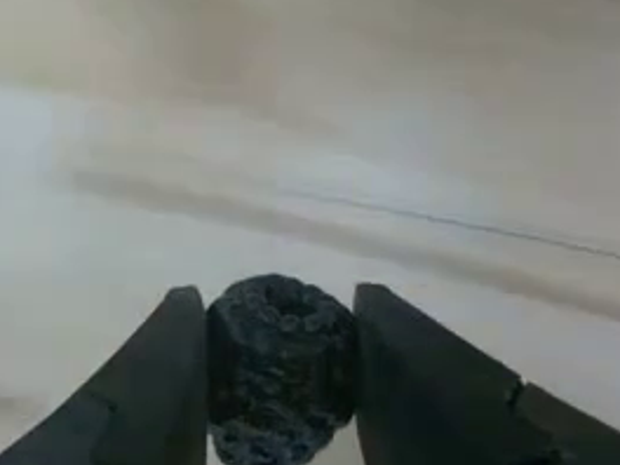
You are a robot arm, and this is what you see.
**Quick one: depth of the small dark bumpy fruit seen at 278,374 (meters)? Round it.**
~0.10 m

**Can you tell if point 503,311 is closer to the camera than point 367,308?**
no

**Please tell me the depth of point 437,398 as seen from the camera. (in meters) Round it.**
~0.08 m

**Guess how far point 477,142 is from the lens. (in meters) Round it.**
~0.16 m

**How far is it from the small dark bumpy fruit seen at 278,374 over to point 318,179 (meters)? Round it.**
~0.07 m

